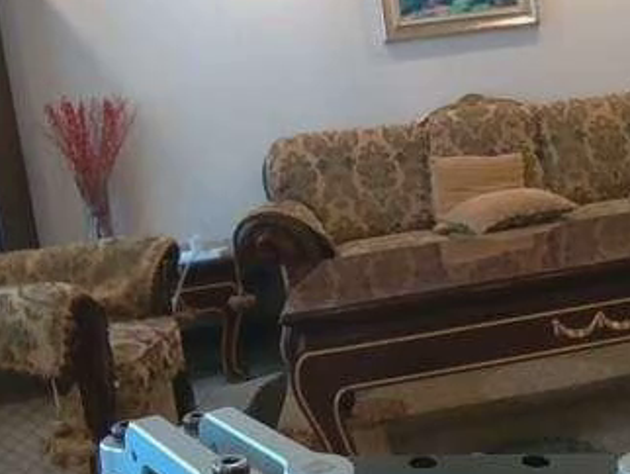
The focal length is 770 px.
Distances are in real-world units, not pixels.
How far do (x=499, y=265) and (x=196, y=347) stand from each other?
207.0 centimetres

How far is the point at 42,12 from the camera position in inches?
151.15

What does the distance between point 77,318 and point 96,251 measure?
0.84 metres

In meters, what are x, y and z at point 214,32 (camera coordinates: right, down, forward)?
(-0.483, -1.001, 3.832)

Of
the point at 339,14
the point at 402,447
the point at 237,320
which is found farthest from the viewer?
the point at 339,14

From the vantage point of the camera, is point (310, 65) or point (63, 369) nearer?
point (63, 369)

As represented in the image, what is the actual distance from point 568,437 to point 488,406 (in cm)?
39.2

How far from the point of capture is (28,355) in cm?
147.3

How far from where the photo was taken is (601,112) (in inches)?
139.28

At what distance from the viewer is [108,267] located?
243.8 cm

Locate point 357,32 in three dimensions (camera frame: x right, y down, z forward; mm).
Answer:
(213, -1020, 3820)

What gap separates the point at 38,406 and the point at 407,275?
900mm

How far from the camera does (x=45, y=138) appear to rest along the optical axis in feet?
12.74

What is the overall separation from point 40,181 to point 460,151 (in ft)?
6.63

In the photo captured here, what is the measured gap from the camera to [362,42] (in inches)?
150.49

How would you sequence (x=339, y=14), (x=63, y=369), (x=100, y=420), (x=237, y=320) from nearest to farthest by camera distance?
(x=63, y=369), (x=100, y=420), (x=237, y=320), (x=339, y=14)

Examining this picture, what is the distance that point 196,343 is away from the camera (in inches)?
143.83

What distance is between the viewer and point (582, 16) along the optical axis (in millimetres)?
3786

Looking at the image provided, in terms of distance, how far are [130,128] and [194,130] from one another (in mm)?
306

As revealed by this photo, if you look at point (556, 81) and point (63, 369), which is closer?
point (63, 369)

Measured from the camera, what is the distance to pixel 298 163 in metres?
3.59

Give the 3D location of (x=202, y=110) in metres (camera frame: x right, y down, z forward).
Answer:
(-0.539, -0.620, 3.865)

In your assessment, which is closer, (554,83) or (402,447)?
(402,447)
